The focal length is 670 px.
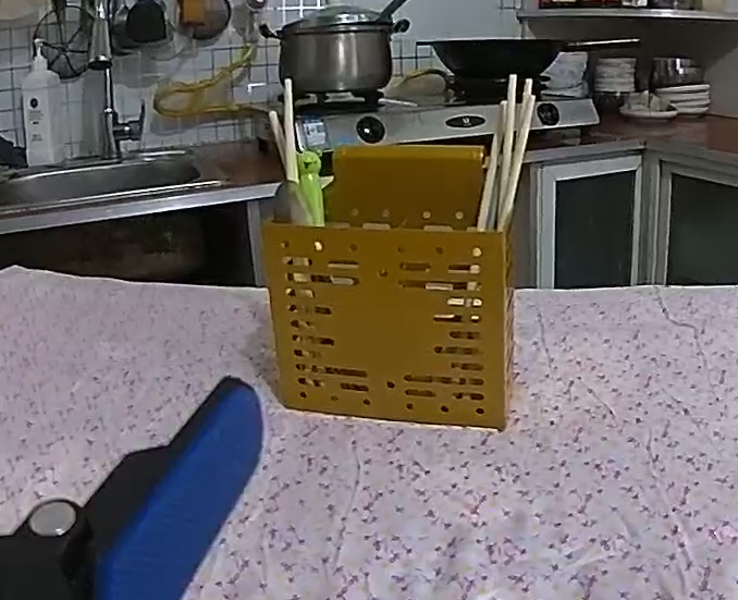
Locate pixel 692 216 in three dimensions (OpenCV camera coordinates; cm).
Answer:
(72.5, -17.7, 137.6)

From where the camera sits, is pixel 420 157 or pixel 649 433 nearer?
pixel 649 433

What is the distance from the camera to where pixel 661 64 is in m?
1.787

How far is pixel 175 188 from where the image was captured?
43.05 inches

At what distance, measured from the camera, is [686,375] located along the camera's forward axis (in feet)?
1.459

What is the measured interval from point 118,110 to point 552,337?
1.257m

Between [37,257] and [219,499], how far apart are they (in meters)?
1.124

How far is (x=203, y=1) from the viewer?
1.429 meters

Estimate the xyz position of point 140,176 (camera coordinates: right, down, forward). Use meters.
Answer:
(-0.464, -0.224, 1.274)

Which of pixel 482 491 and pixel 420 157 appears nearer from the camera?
pixel 482 491

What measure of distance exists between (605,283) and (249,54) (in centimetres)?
103.5

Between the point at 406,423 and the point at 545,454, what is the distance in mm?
96

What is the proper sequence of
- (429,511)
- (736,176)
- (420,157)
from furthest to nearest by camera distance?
(736,176), (420,157), (429,511)

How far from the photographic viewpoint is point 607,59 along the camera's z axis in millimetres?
1828

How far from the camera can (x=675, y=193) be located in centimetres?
139.8

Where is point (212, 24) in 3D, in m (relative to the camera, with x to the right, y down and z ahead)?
(-0.401, -0.632, 1.487)

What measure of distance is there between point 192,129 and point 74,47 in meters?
0.360

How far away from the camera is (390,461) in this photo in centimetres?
39.6

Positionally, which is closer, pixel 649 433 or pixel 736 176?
pixel 649 433

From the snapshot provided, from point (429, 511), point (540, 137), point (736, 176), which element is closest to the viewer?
point (429, 511)

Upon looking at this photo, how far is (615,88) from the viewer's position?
1840 mm

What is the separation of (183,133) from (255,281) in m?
0.579

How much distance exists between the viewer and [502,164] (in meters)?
0.426
